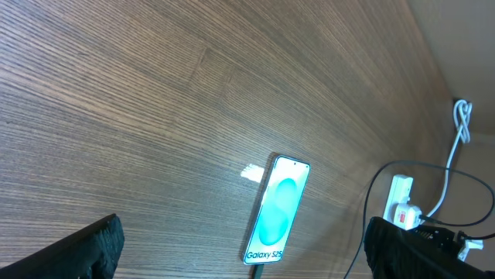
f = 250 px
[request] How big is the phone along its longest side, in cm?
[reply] roughly 14.5 cm
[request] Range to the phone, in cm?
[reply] roughly 33.1 cm
